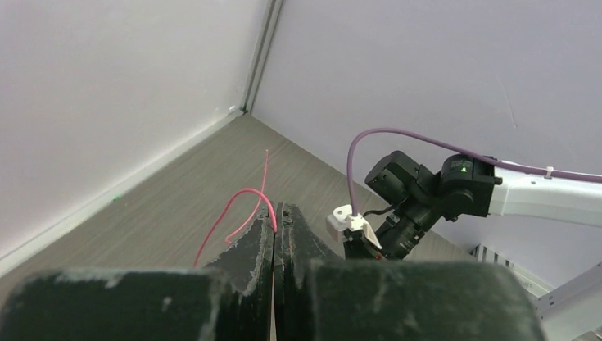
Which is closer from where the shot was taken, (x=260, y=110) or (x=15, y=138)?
(x=15, y=138)

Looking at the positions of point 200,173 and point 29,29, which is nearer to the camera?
point 29,29

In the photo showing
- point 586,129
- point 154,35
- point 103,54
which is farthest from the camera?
point 586,129

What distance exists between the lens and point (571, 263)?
0.836 m

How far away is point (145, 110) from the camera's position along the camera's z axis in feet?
2.137

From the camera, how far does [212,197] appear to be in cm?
75.2

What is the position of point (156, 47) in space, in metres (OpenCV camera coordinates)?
(-0.246, -0.210, 0.587)

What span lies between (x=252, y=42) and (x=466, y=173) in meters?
0.609

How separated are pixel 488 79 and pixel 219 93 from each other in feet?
1.966

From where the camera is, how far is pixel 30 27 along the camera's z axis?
1.286ft

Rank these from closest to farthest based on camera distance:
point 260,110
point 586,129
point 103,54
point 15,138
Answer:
point 15,138
point 103,54
point 586,129
point 260,110

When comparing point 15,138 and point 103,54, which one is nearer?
point 15,138

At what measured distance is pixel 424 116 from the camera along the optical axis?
818mm

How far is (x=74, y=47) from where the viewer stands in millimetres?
454

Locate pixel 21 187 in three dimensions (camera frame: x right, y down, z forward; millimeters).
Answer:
(-413, 25, 501)

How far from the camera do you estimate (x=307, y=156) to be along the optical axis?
3.115ft

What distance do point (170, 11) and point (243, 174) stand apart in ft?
1.258

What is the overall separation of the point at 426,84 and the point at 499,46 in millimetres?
151

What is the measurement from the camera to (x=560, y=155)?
73.1 cm

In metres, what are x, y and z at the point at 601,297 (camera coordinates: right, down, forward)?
(0.401, 0.170, 0.489)

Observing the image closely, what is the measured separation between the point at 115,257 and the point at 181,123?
329 millimetres

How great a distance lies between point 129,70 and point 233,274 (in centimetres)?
58.8

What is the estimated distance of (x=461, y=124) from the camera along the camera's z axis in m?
0.789
